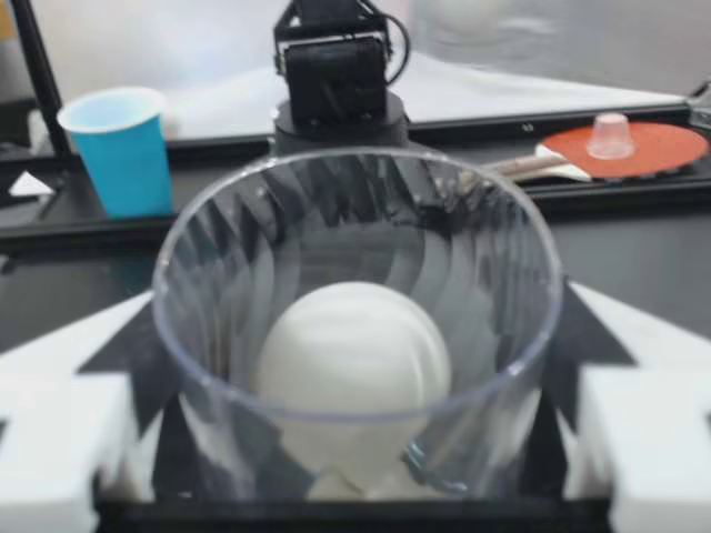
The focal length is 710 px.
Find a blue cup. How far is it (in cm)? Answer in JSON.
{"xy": [117, 150], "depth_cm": 61.4}
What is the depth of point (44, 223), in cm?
65.7
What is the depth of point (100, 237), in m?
0.646
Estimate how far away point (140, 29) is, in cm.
81.4
